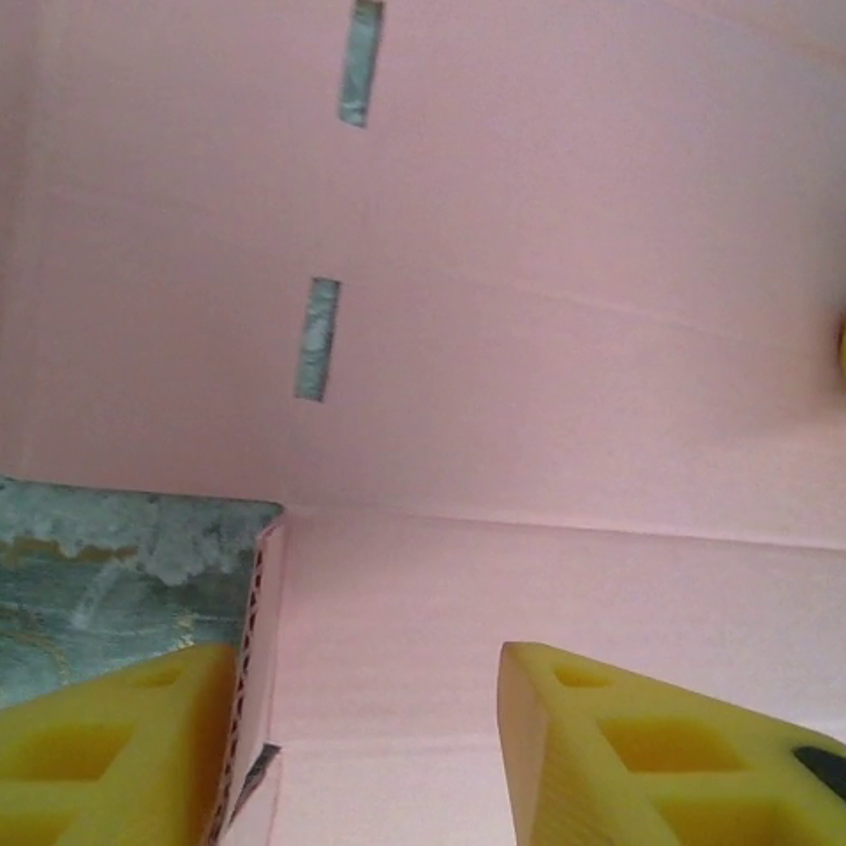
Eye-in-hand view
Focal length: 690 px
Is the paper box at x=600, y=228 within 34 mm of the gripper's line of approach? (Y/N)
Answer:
N
